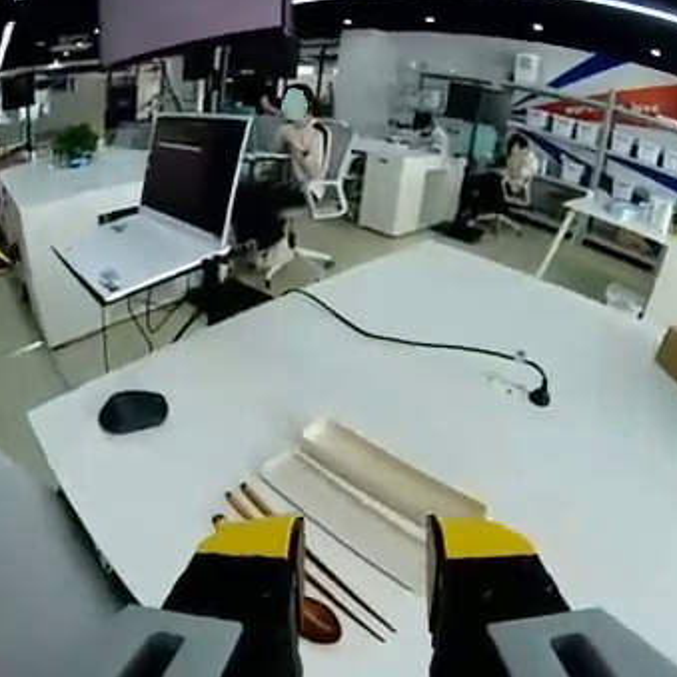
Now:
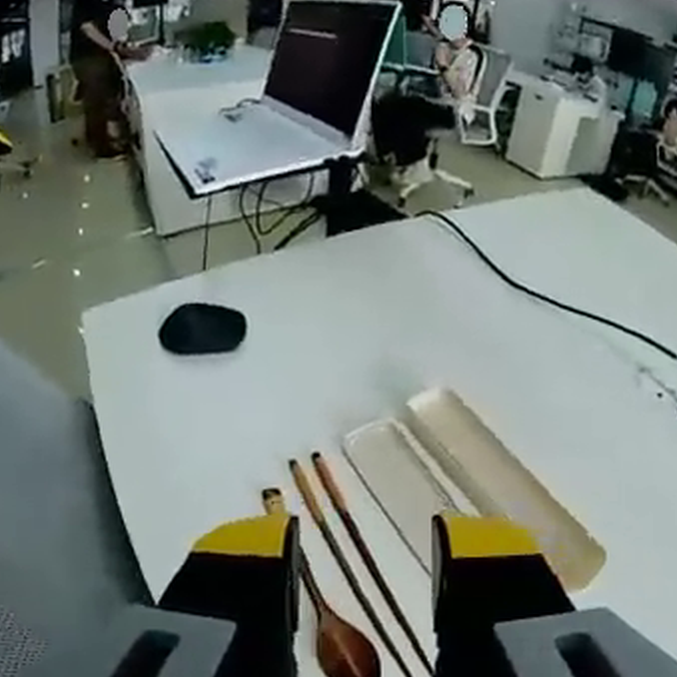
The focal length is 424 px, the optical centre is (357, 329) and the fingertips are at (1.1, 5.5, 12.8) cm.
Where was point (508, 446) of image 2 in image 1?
[387, 451]
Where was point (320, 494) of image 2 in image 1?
[254, 512]
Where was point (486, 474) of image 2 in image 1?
[376, 474]
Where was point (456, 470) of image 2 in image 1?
[351, 475]
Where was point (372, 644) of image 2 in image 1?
[327, 607]
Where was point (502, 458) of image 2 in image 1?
[386, 460]
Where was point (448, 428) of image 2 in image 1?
[338, 447]
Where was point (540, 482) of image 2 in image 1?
[420, 471]
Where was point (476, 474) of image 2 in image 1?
[368, 475]
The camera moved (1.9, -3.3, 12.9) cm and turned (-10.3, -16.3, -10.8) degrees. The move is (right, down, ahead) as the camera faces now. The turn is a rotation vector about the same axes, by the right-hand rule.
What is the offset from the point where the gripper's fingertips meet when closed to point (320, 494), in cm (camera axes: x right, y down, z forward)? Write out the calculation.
Match in image 1: (254, 512)
Lens distortion: too large to triangulate
Depth by eye ≈ 33.6 cm
Right of the camera ≈ -3.1 cm
Down from the camera ≈ 13.9 cm
From the fingertips = (right, down, depth) - fingertips = (-3.1, 13.9, 33.6) - (1.1, 5.5, 12.8) = (-4.2, 8.4, 20.8) cm
Between the fingers? no
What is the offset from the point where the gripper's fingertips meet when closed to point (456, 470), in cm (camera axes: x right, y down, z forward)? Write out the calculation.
Match in image 1: (351, 475)
Lens distortion: small
Corrected for the turn = (351, 475) rotated by (10.3, 16.3, 10.8) degrees = (451, 404)
Shift in y = 404 - 470 = -66 px
Pixels from centre = 404 - 329 = 75 px
Depth = (focal length * move down - pixels from centre * move ahead) / shift = (424 * (-3.3) - 75 * 12.9) / (-66) = (-1399.2 - 967.5) / (-66) = -2366.7 / (-66) = 35.9 cm
Right of the camera ≈ 8.9 cm
Down from the camera ≈ 12.7 cm
From the fingertips = (right, down, depth) - fingertips = (8.9, 12.7, 35.9) - (1.1, 5.5, 12.8) = (7.8, 7.2, 23.1) cm
Between the fingers? no
